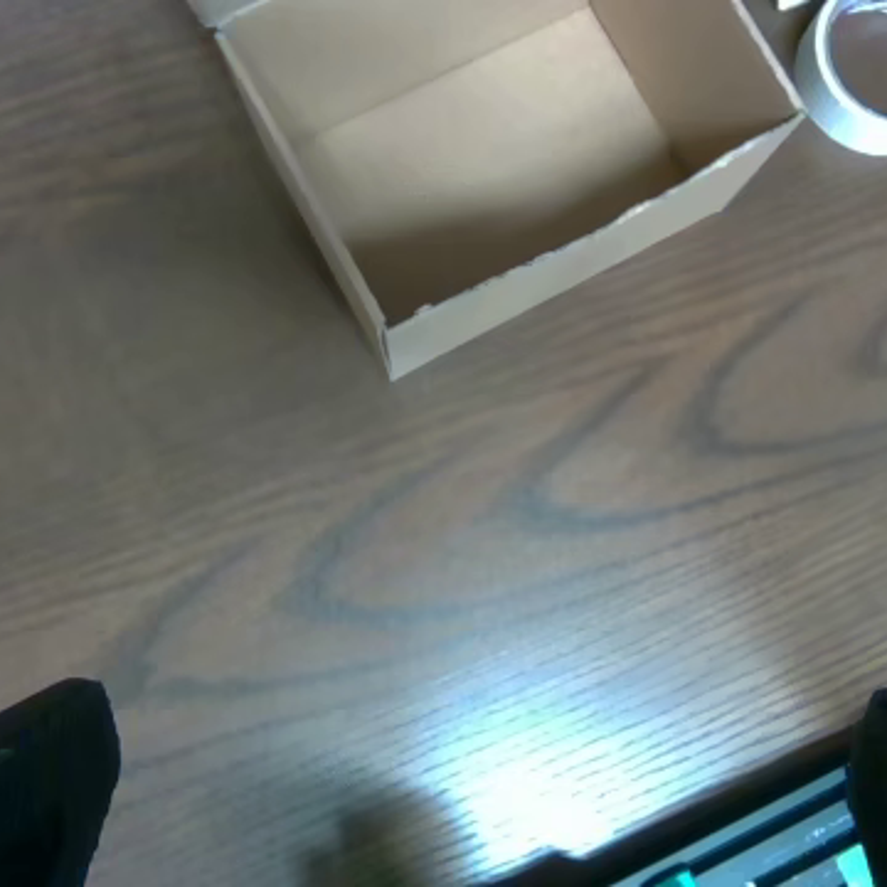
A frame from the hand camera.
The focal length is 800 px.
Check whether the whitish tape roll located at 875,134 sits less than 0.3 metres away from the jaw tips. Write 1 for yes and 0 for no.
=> 0
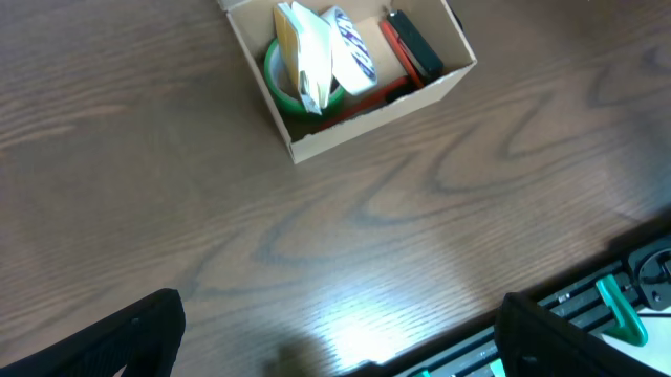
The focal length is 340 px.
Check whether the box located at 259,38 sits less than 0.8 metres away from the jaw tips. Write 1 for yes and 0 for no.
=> 1
